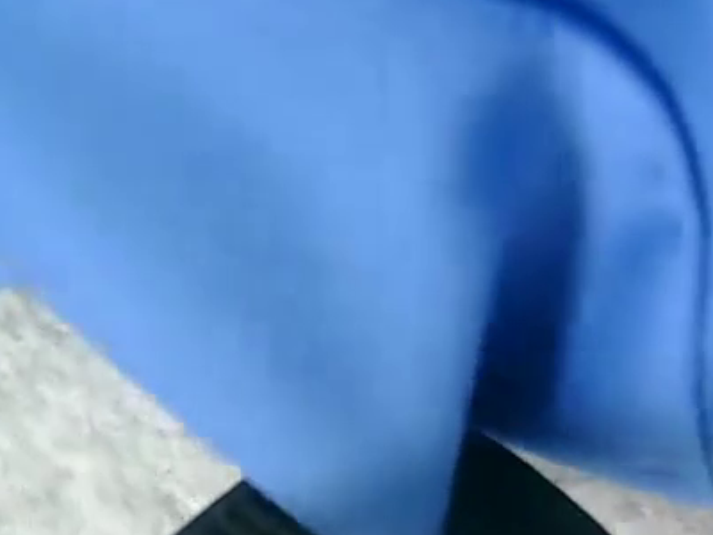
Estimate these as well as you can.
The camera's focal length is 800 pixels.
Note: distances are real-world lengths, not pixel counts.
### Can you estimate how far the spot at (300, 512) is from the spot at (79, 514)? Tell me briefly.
About 6.8 cm apart.

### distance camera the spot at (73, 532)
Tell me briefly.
Around 16.9 cm.

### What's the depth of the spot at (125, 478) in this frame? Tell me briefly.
I'd say 15.0 cm.

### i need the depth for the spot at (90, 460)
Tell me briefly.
Close to 15.0 cm.

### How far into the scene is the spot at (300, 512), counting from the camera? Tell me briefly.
About 11.5 cm from the camera.

